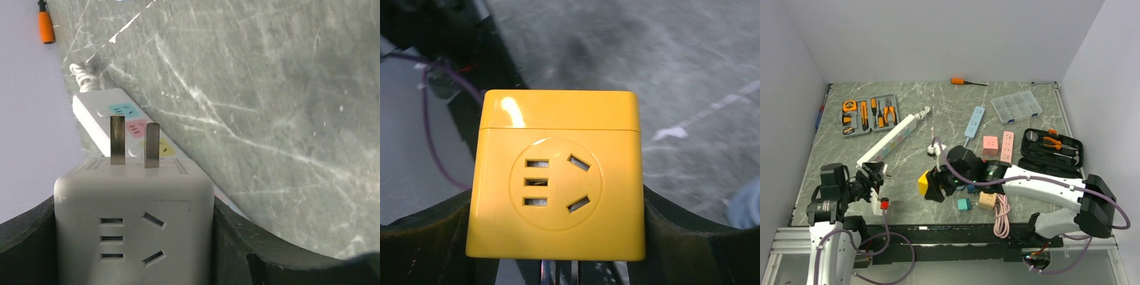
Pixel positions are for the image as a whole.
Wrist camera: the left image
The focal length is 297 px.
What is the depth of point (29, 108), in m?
0.646
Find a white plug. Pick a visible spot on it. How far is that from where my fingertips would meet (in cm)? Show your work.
Where the fingertips would meet: at (140, 194), depth ≈ 14.9 cm
White plug: at (133, 246), depth ≈ 10.1 cm
Ahead = object depth - fingertip depth = 10.1 - 14.9 = -4.8 cm
Right of the fingertips ≈ 0.0 cm
Down from the fingertips ≈ 1.2 cm
Distance = √(ahead² + right² + down²) = √((-4.8)² + 0.0² + 1.2²) = 4.9 cm
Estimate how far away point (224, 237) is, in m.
0.099
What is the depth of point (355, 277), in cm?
4.1
